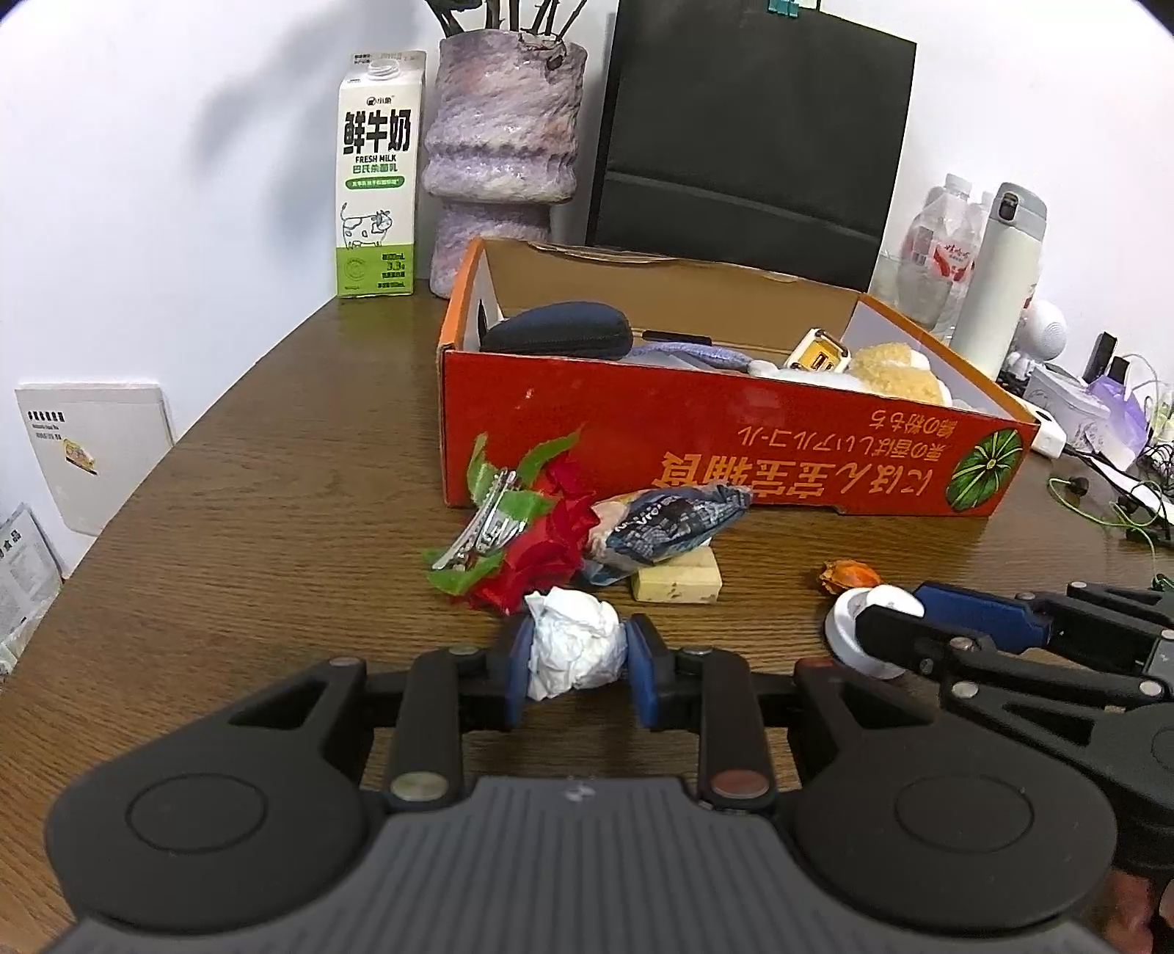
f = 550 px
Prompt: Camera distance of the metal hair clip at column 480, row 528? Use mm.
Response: about 177 millimetres

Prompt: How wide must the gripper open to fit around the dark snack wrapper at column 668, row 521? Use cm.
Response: about 2.6 centimetres

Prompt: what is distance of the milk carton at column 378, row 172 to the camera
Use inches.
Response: about 15.3 inches

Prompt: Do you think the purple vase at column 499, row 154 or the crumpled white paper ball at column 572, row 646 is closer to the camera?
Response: the crumpled white paper ball

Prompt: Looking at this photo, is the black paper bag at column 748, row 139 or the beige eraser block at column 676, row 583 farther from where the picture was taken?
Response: the black paper bag

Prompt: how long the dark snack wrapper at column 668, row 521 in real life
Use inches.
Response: about 2.4 inches

